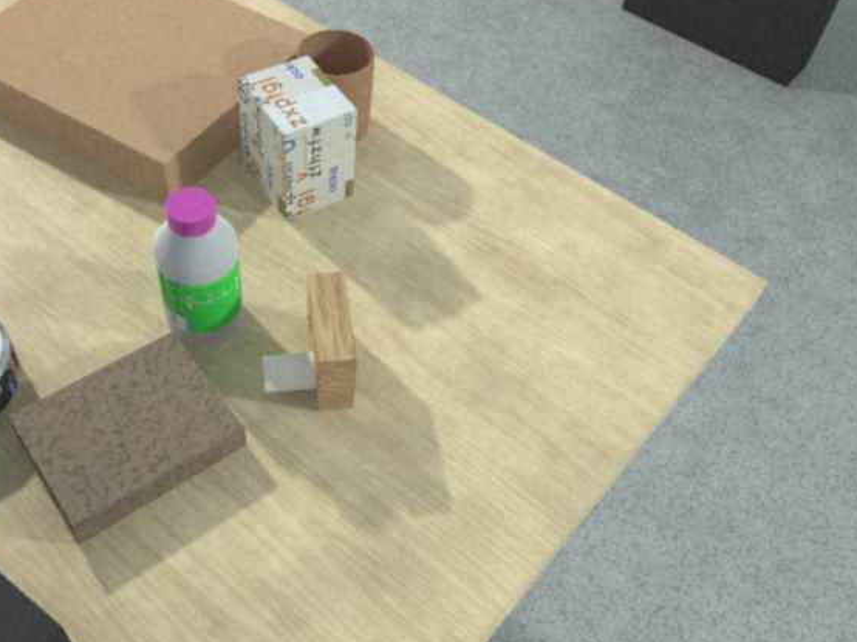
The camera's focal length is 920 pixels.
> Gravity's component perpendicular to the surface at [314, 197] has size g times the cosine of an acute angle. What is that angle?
90°
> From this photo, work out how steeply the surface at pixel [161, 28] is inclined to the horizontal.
0°
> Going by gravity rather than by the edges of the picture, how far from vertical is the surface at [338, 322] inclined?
90°
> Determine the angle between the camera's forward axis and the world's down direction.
38°
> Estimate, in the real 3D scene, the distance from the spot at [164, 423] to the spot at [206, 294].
8cm
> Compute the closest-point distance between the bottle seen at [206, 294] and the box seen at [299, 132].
8cm
